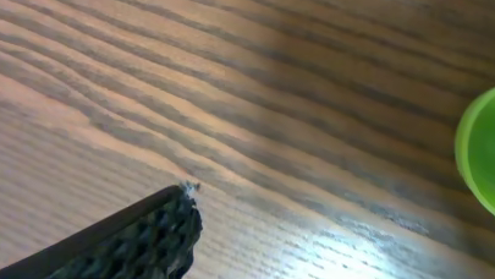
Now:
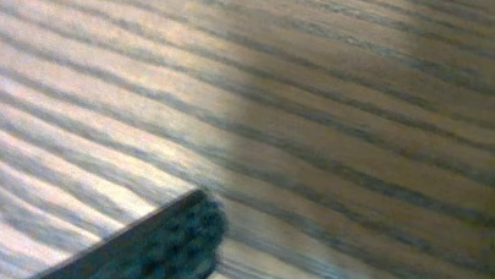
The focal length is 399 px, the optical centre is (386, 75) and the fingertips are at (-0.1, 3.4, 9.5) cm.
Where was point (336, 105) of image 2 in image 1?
[351, 38]
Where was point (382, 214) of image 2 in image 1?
[386, 120]
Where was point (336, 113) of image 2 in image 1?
[350, 43]
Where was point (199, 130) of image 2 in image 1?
[244, 56]
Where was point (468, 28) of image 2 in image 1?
out of view
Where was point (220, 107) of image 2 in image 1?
[259, 38]
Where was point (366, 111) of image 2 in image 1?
[374, 42]
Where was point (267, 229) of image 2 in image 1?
[299, 132]
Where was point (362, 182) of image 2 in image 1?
[371, 96]
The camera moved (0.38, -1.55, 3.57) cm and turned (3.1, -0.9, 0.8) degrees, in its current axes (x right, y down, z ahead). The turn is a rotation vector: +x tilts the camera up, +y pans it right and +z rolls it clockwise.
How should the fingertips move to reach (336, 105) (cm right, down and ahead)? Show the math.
In image 1: (351, 38)
Lens distortion: small
Without the rotation = (351, 38) rotated by (-3.1, 0.9, -0.8) degrees = (357, 60)
Parallax in y = 60 - 105 = -45 px
Pixels from centre = 60 - 75 = -15 px
Depth = (focal length * move down - pixels from centre * move ahead) / parallax = (399 * (-1.55) - (-15) * 3.57) / (-45) = (-618.45 - (-53.55)) / (-45) = -564.9 / (-45) = 12.6 cm
Right of the camera = (x - centre x) * depth / focal length = (336 - 386) * 12.6 / 399 = -1.6 cm
Down from the camera = (y - centre y) * depth / focal length = (105 - 75) * 12.6 / 399 = 0.9 cm
Offset = (right, down, depth) - fingertips = (-1.6, 0.9, 12.6) - (-0.1, 3.4, 9.5) = (-1.5, -2.5, 3.1) cm
Is that point where the fingertips would close? no
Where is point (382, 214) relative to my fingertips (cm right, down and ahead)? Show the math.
In image 1: (386, 120)
Lens distortion: small
Without the rotation = (386, 120) rotated by (-3.1, 0.9, -0.8) degrees = (393, 142)
Parallax in y = 142 - 214 = -72 px
Pixels from centre = 142 - 75 = 67 px
Depth = (focal length * move down - pixels from centre * move ahead) / parallax = (399 * (-1.55) - 67 * 3.57) / (-72) = (-618.45 - 239.19) / (-72) = -857.64 / (-72) = 11.9 cm
Right of the camera = (x - centre x) * depth / focal length = (382 - 386) * 11.9 / 399 = -0.1 cm
Down from the camera = (y - centre y) * depth / focal length = (214 - 75) * 11.9 / 399 = 4.1 cm
Offset = (right, down, depth) - fingertips = (-0.1, 4.1, 11.9) - (-0.1, 3.4, 9.5) = (0.0, 0.7, 2.4) cm
Is that point where the fingertips would close? no
